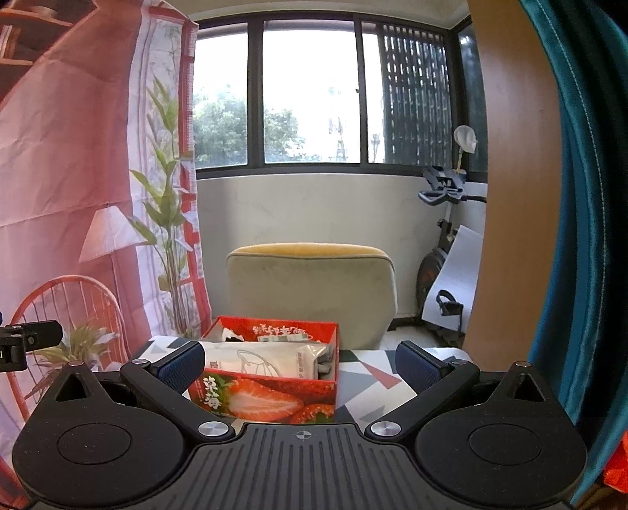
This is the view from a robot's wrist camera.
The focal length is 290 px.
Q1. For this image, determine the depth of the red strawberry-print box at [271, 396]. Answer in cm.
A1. The depth is 52.2 centimeters.

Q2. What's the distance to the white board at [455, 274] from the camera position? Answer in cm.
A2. 135.4 centimeters from the camera.

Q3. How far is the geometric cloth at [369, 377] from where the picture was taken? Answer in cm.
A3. 69.6 centimeters, roughly.

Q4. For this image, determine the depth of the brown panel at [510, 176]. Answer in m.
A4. Roughly 0.547 meters from the viewpoint.

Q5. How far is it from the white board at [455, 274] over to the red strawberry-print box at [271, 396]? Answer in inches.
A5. The distance is about 47.6 inches.

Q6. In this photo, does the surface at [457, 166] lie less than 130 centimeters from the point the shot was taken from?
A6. No.

